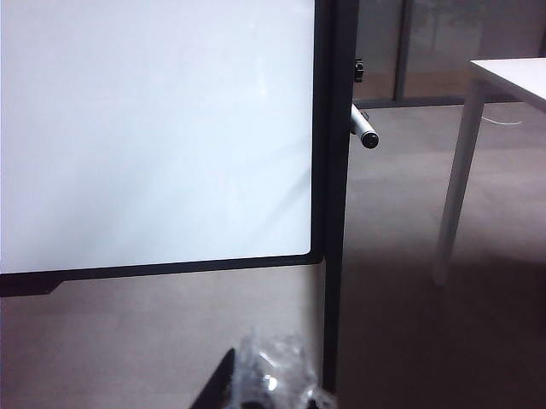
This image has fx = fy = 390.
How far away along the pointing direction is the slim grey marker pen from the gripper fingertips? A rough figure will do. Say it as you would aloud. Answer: two hundred ninety-two millimetres
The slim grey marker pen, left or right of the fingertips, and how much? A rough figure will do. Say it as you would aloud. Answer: eighty-six millimetres to the right
